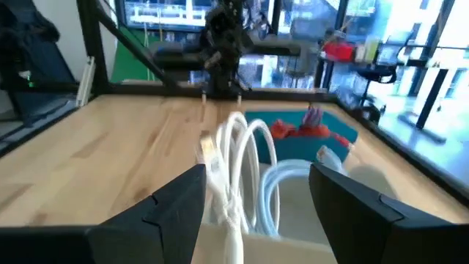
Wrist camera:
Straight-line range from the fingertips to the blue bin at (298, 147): 28 centimeters.
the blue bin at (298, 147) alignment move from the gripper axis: Right by 8 centimeters and down by 10 centimeters.
